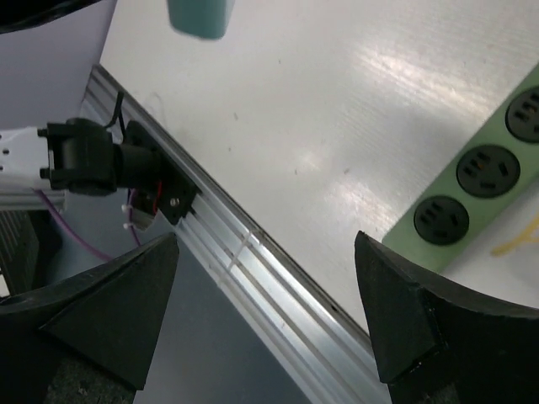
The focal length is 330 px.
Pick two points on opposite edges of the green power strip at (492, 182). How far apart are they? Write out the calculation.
Actual span ~ 4.6 cm
Opposite edges: (459, 153), (513, 201)
Span in the image = sqrt((513 - 459)**2 + (201 - 153)**2) = 72 px
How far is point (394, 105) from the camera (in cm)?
28.7
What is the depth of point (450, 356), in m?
0.066
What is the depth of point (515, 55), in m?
0.234
